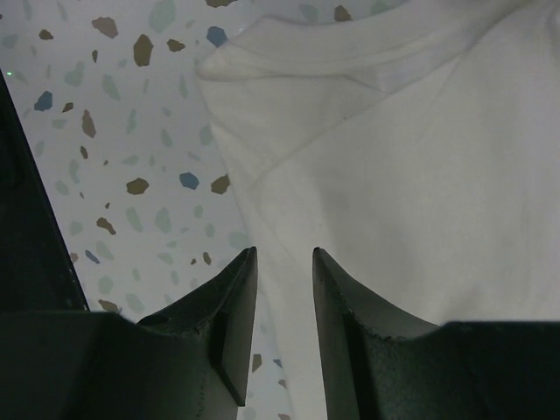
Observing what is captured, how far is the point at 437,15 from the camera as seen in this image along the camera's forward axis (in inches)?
7.60

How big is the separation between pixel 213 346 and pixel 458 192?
19.0cm

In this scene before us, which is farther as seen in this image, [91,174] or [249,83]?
[91,174]

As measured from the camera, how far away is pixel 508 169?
20.0 centimetres

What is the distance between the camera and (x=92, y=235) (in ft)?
0.943

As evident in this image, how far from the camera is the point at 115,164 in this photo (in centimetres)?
26.7

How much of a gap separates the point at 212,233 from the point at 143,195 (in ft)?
0.208

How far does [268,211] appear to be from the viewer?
0.243 metres

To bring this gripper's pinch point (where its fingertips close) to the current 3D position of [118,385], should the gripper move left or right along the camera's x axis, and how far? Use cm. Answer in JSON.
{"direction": "left", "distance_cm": 1.7}

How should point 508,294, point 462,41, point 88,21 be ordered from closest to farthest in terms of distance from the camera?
point 462,41, point 508,294, point 88,21

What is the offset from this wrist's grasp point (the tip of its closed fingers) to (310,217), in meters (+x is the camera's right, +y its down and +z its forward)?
(0.017, -0.017, 0.087)

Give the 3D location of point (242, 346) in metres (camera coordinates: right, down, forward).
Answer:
(-0.014, 0.041, 0.108)

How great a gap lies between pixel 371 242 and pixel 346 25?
0.136m

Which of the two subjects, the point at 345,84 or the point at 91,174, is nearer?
the point at 345,84

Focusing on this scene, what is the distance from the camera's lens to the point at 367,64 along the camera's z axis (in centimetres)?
20.7

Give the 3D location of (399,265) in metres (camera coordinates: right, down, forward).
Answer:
(0.074, 0.033, 0.228)

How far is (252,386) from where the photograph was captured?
278 millimetres

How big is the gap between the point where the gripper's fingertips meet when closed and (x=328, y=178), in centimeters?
9.4

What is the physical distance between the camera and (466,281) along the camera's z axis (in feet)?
0.717

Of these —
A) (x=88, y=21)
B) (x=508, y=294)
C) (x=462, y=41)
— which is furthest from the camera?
(x=88, y=21)

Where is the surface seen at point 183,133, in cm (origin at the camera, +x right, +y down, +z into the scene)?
(-7.5, -5.9, 24.8)

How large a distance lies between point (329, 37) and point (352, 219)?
0.115m

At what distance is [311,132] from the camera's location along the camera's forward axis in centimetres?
22.4

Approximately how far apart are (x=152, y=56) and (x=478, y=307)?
279 mm

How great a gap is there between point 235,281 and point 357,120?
0.149m

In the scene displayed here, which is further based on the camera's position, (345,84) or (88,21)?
(88,21)

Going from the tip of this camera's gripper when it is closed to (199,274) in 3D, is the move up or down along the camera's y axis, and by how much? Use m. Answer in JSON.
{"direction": "down", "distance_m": 0.028}
